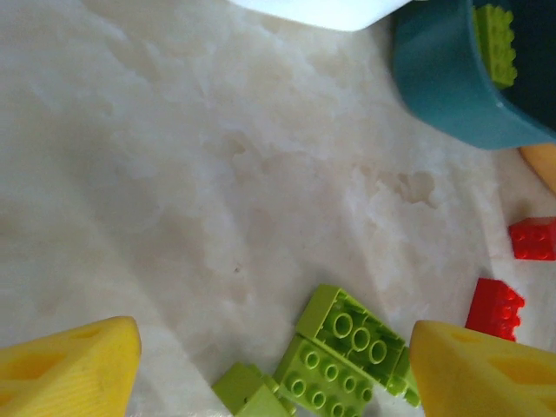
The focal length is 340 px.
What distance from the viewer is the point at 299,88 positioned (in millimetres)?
213

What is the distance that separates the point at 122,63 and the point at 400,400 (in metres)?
0.269

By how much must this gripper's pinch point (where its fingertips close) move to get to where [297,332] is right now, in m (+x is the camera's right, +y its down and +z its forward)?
(0.014, 0.036, 0.106)

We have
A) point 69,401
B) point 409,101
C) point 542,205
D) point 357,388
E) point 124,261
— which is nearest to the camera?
point 69,401

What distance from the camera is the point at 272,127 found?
20.2 cm

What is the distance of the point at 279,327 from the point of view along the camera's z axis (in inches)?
7.67

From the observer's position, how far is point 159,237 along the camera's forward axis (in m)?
0.168

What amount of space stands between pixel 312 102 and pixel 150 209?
0.120m

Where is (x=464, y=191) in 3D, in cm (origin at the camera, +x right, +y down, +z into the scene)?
(16.1, -1.7, 28.4)

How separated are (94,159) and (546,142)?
0.282 meters

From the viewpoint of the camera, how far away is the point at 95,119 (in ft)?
0.518

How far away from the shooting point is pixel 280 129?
20.4 centimetres

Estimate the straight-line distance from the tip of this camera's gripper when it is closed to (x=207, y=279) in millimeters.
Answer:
91

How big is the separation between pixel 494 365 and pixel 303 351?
0.133 m

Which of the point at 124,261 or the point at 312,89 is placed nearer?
the point at 124,261

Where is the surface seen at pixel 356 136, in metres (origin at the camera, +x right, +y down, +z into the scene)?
(0.057, -0.051, 0.232)

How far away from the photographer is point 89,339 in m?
0.076

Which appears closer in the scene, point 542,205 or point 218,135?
point 218,135

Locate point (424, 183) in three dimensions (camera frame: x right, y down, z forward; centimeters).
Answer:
(11.7, -2.1, 26.1)

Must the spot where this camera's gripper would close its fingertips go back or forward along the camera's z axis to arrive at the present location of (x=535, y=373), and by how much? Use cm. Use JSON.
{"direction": "back", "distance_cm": 2.4}

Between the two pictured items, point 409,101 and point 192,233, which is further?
point 409,101

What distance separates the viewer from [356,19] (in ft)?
0.677

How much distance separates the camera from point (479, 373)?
2.55 inches

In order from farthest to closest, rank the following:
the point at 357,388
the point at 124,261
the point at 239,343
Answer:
the point at 357,388, the point at 239,343, the point at 124,261

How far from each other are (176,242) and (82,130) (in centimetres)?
6.7

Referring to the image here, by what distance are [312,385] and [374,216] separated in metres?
0.114

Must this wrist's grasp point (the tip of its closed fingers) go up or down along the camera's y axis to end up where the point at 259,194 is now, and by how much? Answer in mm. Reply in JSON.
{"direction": "up", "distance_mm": 44}
